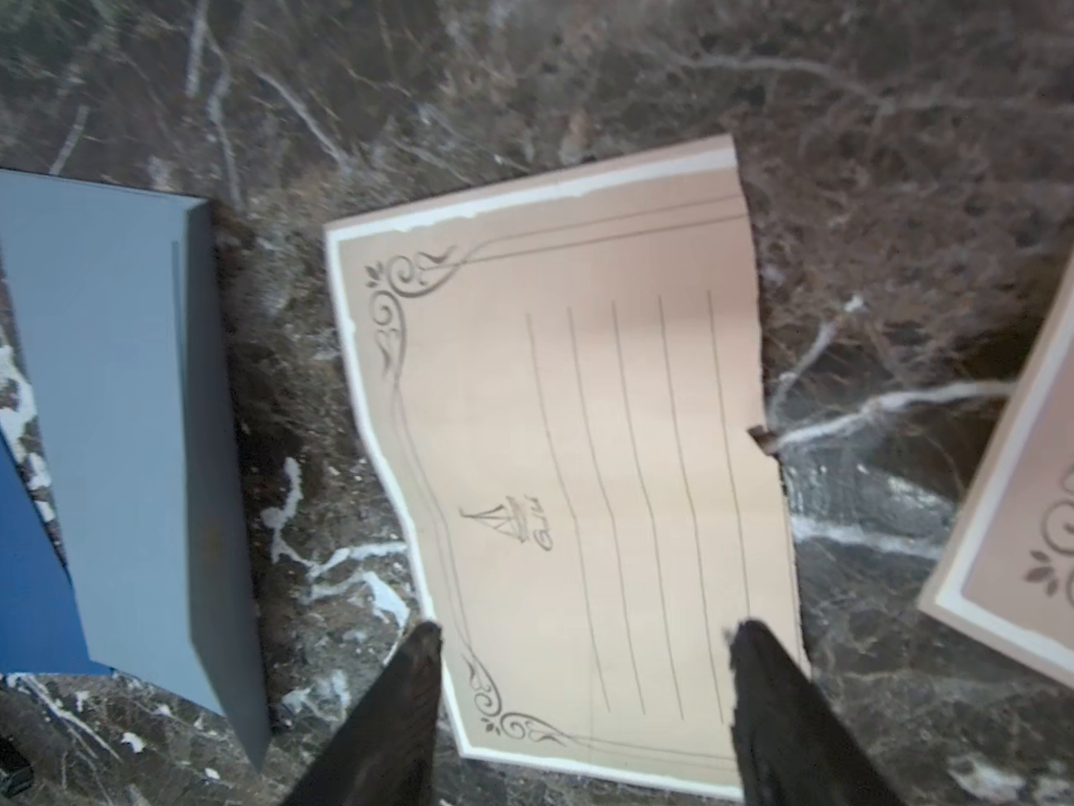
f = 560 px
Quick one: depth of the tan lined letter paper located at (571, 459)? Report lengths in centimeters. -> 16.3 centimeters.
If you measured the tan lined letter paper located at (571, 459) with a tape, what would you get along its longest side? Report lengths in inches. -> 7.3 inches.
